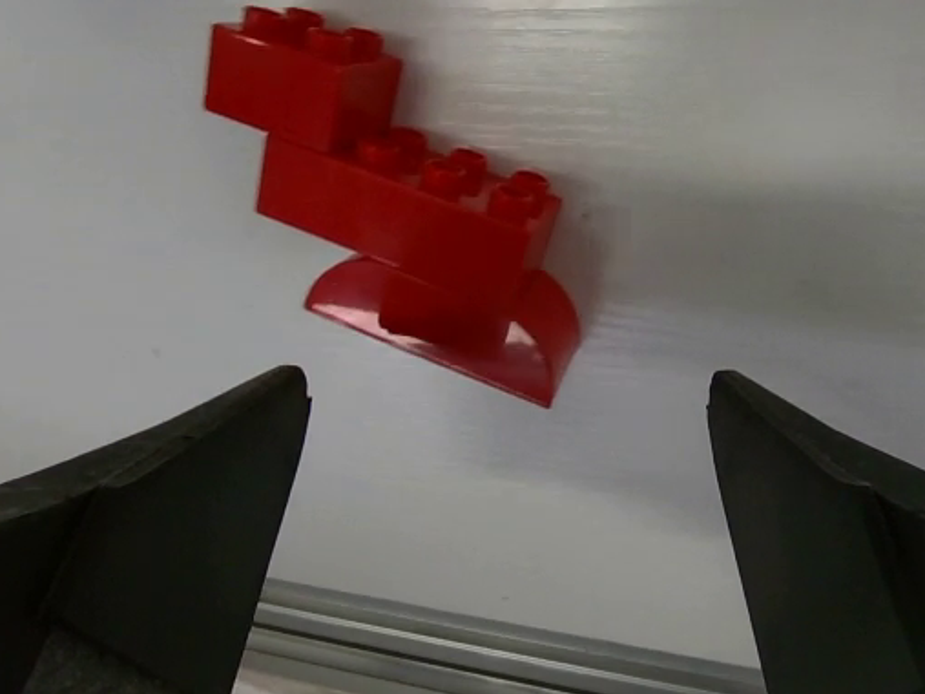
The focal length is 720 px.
[INFO] the red lego at (311,84) approach depth from the gripper tips: 4.9 centimeters
[INFO] lateral correction for the red lego at (311,84): 4.1 centimeters to the left
